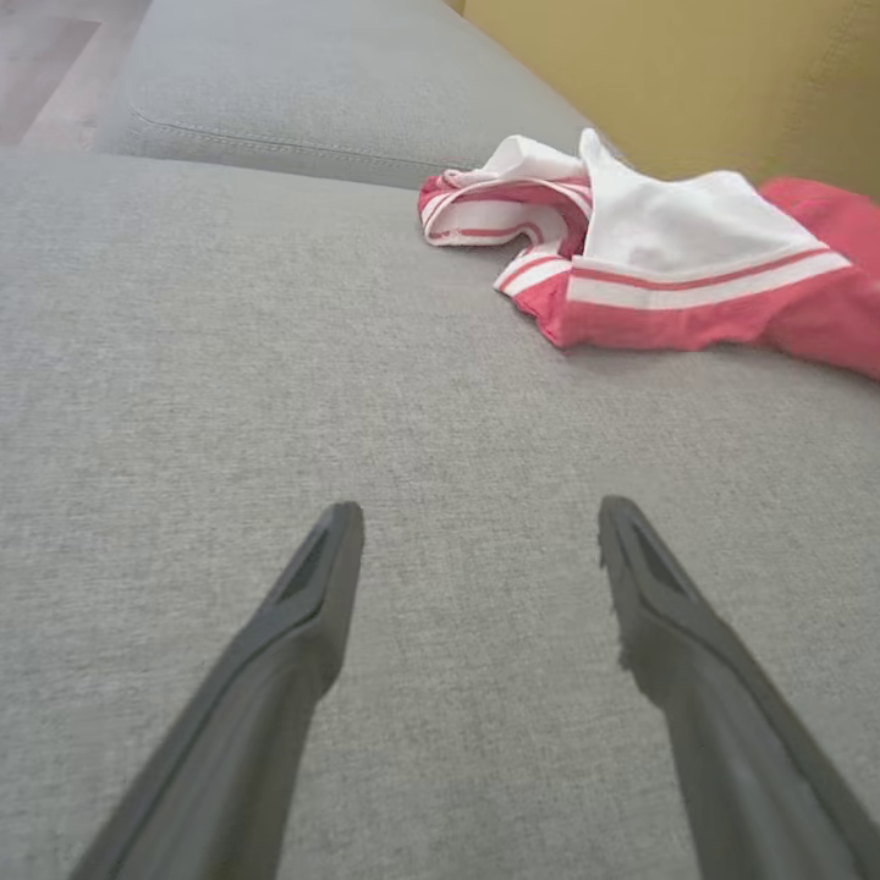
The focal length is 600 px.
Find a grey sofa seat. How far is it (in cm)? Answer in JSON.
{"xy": [350, 89], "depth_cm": 55.2}
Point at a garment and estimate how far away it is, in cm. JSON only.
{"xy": [692, 264], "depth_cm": 26.8}
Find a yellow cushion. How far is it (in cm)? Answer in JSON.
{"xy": [850, 93], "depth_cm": 53.9}
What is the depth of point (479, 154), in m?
0.56
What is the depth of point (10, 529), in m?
0.15
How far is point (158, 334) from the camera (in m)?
0.20
